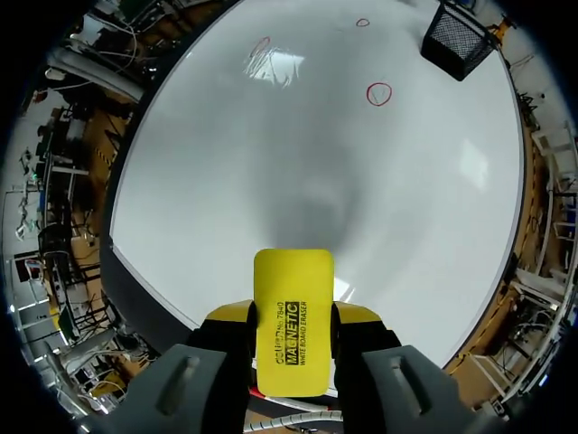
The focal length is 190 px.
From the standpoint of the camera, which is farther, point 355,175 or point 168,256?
point 168,256

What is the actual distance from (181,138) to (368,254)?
248mm

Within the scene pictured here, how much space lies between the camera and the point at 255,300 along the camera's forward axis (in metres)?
0.09

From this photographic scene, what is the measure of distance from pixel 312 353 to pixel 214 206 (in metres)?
0.16

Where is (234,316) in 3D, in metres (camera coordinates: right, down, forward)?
(-0.027, 0.044, 0.077)

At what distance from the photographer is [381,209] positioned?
0.528ft

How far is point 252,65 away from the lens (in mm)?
172

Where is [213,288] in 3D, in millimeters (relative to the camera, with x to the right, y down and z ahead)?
(-90, 76, 191)

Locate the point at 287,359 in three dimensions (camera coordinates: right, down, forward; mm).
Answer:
(-3, 75, 84)

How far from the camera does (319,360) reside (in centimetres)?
8.3

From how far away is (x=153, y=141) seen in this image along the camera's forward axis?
0.20 metres

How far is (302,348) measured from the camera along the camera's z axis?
0.279ft

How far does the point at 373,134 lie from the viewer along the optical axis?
0.16 metres

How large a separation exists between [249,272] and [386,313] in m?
0.15

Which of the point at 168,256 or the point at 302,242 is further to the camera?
the point at 168,256

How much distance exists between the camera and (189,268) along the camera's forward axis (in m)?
0.20

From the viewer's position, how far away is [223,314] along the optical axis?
7.8cm

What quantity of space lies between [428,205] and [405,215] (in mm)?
30

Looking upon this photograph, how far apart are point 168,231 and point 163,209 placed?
29 millimetres

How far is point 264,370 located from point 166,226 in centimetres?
19.8
